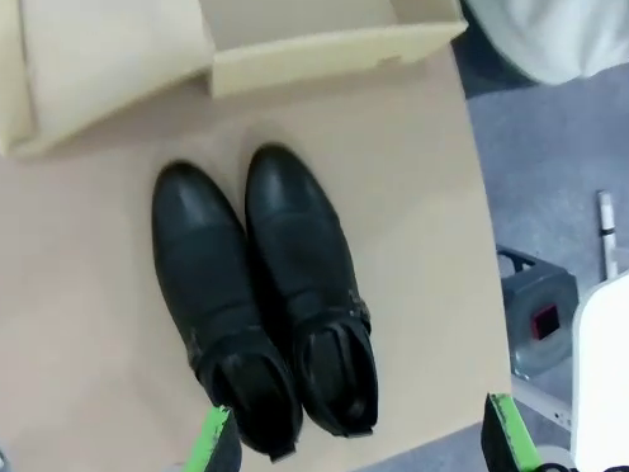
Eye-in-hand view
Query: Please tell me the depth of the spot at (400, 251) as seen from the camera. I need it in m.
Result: Approximately 0.463 meters.
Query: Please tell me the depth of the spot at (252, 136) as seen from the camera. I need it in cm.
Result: Approximately 42.6 centimeters.
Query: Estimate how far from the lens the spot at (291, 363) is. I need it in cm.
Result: Approximately 36.2 centimeters.
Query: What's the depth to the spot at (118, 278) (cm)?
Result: Approximately 40.7 centimeters.
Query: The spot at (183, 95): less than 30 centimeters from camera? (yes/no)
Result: No.
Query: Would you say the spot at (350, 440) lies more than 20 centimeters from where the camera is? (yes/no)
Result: Yes.
